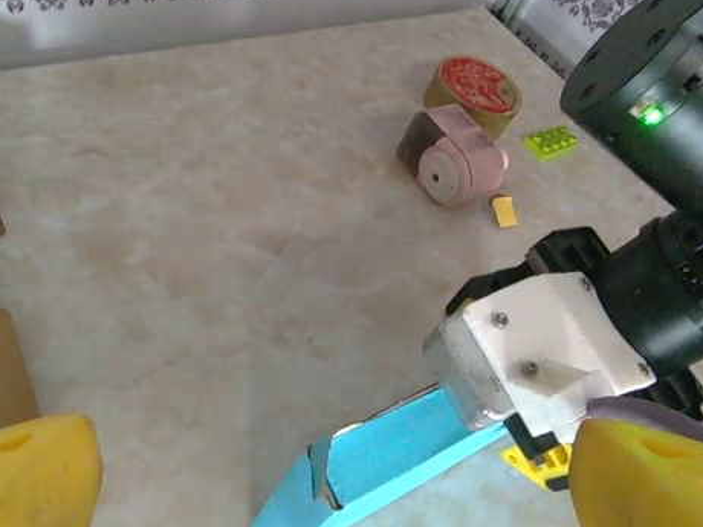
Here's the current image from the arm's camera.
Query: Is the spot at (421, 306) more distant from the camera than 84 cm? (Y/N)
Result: N
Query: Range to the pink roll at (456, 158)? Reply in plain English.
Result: Around 52.3 cm.
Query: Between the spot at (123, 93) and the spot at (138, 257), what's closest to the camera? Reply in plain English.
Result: Should be the spot at (138, 257).
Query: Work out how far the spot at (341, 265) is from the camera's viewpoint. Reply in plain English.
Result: I'd say 48.6 cm.
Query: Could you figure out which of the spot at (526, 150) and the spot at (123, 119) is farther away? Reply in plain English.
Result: That would be the spot at (526, 150).
